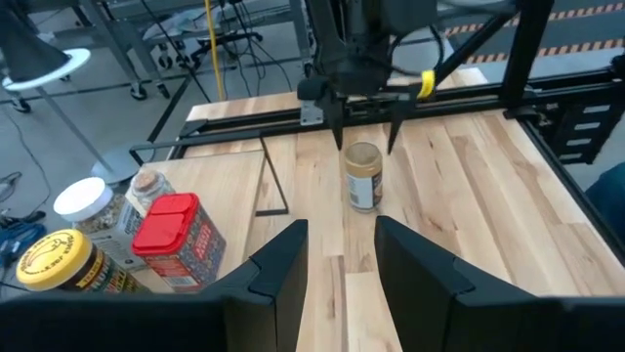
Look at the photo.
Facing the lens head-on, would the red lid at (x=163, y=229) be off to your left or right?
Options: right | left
right
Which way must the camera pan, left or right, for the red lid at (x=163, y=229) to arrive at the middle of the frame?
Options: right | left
left
